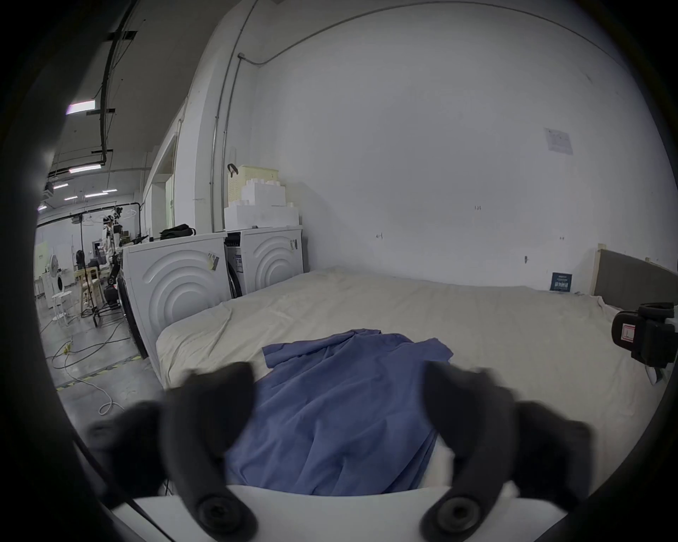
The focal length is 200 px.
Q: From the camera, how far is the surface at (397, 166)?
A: 1.159 m
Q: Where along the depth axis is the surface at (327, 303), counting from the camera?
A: 0.819 m
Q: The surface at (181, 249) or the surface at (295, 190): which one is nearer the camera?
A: the surface at (181, 249)
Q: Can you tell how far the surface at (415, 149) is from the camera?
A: 1.070 m
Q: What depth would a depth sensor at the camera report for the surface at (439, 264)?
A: 1.154 m
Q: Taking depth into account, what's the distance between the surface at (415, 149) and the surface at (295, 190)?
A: 1.028 m
